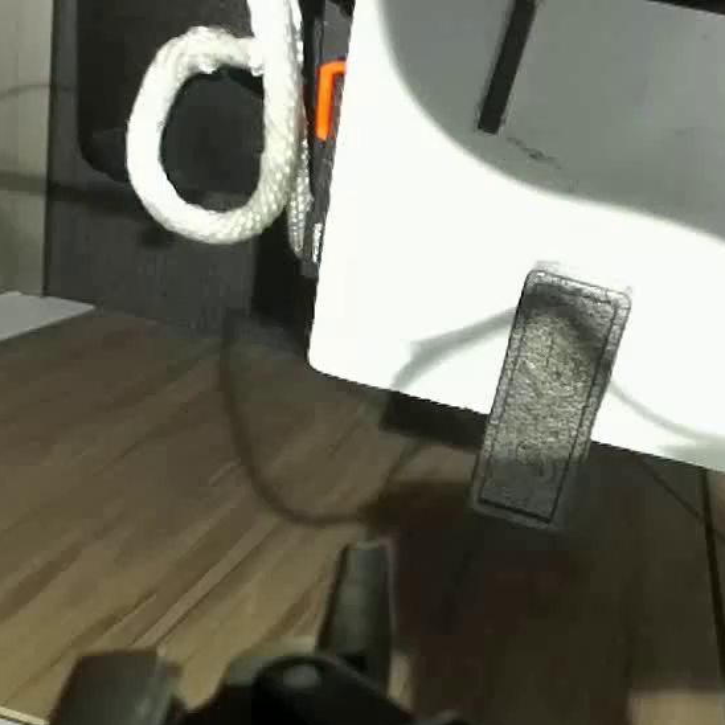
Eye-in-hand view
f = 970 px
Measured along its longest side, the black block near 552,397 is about 11.9 cm.
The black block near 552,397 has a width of 4.8 cm.
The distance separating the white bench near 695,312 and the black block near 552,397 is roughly 7.8 cm.
